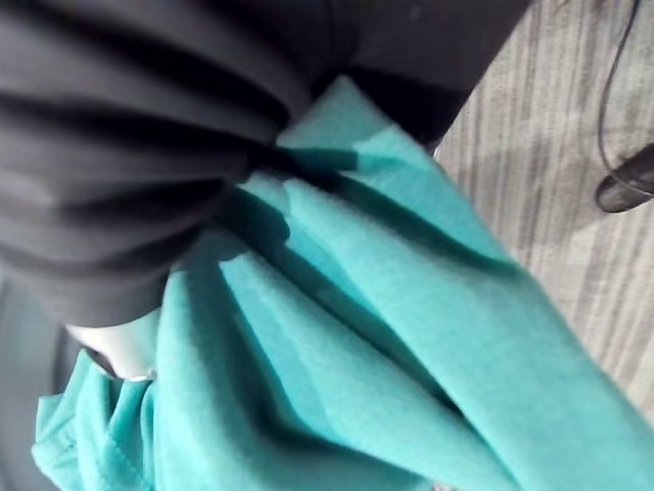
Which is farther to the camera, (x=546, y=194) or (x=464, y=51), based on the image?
(x=546, y=194)

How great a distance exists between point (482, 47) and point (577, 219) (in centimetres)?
65.1

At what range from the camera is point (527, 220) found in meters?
0.588

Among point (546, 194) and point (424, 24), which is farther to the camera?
point (546, 194)

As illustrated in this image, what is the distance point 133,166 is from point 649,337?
884 millimetres

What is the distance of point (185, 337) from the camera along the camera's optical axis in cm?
6.3

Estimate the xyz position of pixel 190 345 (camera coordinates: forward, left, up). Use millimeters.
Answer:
(63, 26, -18)

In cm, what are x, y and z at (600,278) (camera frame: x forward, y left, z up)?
(58.3, -53.5, -4.0)

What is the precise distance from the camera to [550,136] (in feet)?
1.685

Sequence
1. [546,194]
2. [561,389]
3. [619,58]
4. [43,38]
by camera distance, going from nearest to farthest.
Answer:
[43,38] → [561,389] → [619,58] → [546,194]

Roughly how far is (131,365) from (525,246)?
0.703 meters

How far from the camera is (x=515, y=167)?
0.554 m

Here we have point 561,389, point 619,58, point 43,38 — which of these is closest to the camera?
point 43,38

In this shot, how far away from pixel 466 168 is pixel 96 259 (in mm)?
646

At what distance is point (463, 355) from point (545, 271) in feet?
2.313

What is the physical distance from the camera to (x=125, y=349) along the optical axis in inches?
2.84

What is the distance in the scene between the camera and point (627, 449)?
52 mm

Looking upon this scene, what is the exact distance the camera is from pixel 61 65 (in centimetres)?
3.2

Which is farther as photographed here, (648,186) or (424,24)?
(648,186)

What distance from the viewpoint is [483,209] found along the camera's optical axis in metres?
0.610

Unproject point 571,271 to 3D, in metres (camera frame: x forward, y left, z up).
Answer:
(0.598, -0.491, -0.027)

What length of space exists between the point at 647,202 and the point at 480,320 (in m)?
0.688

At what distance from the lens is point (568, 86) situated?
0.474 meters
